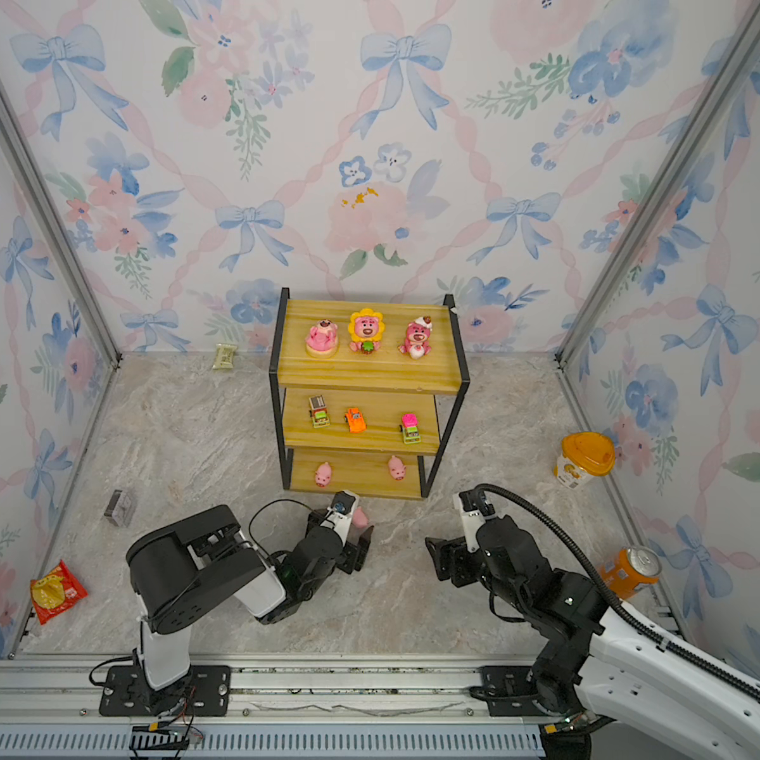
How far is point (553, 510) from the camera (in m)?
0.968
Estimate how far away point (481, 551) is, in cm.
63.5
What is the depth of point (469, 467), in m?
1.020
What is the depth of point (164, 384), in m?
1.169
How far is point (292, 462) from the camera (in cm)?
101.7
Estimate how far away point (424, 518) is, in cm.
95.0
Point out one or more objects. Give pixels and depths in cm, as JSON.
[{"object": "green truck with box", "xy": [317, 405], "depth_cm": 85.5}, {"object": "pink bear figure lying", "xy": [417, 338], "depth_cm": 71.6}, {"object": "sunflower pink bear toy", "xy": [366, 327], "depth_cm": 72.2}, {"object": "pink bear on round base", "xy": [323, 341], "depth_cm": 72.8}, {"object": "green truck pink load", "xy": [410, 427], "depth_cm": 83.7}, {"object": "red snack bag", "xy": [59, 590], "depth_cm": 82.2}]
